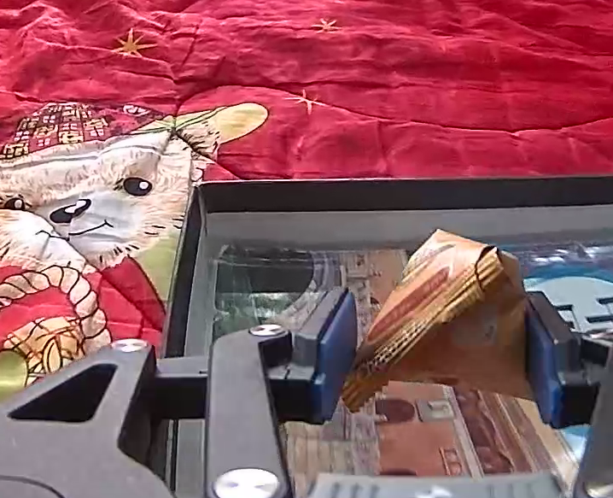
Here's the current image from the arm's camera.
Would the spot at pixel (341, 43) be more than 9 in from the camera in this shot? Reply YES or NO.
YES
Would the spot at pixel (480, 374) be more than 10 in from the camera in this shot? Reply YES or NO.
NO
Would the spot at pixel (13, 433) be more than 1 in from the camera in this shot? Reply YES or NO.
YES
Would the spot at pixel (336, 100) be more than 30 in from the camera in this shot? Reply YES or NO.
NO
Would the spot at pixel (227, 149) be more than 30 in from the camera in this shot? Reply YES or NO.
NO
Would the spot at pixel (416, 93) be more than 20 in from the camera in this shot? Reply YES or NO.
NO
